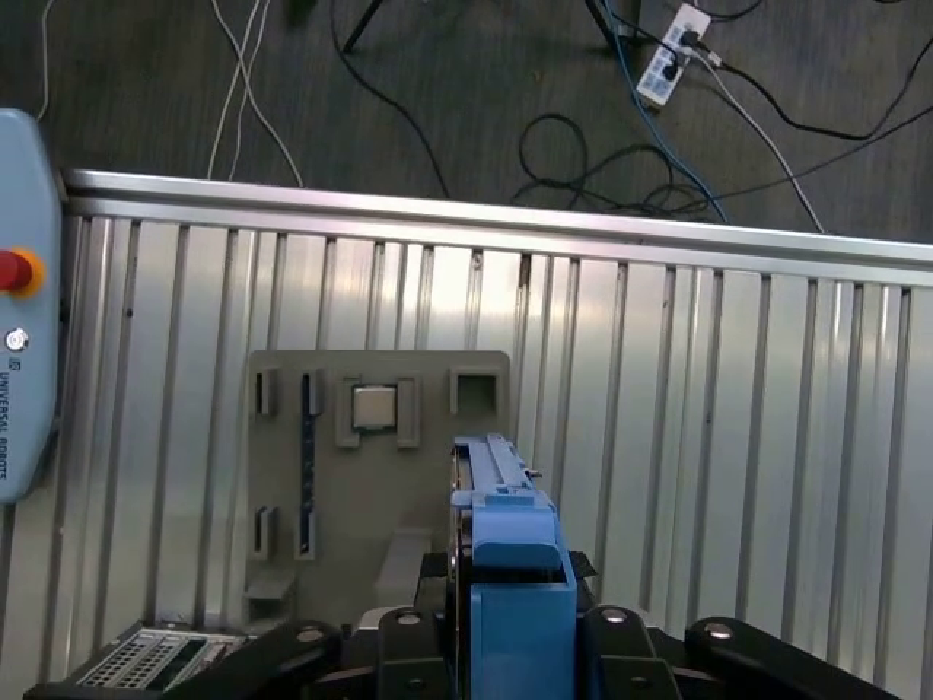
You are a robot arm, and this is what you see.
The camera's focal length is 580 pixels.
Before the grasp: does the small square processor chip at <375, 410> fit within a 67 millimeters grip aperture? yes
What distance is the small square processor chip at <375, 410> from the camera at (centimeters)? 45.2 centimeters
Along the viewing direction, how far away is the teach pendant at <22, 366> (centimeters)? 42.8 centimeters
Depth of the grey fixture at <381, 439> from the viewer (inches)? 18.1 inches
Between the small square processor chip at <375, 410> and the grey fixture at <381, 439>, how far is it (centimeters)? 2.5 centimeters
